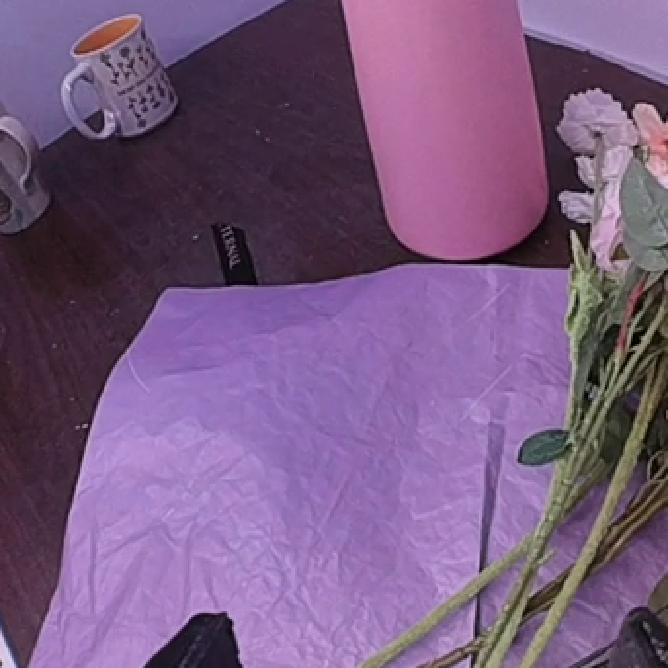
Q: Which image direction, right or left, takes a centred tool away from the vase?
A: left
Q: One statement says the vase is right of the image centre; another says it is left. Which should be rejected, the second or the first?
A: the second
